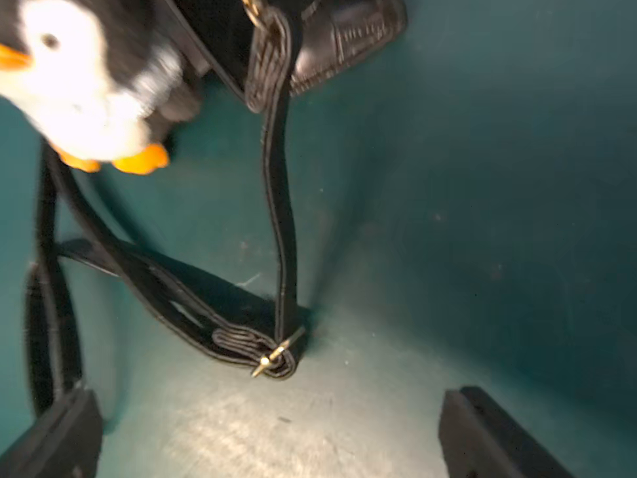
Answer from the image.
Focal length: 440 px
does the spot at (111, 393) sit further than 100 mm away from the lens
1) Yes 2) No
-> 1
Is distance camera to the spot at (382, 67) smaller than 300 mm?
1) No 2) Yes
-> 2
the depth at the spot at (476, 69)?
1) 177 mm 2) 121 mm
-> 1
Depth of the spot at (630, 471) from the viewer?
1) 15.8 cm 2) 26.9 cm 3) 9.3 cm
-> 1
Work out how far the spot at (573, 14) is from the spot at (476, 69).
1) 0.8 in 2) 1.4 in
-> 2
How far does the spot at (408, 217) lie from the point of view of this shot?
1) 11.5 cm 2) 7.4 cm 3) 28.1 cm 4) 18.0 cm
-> 4
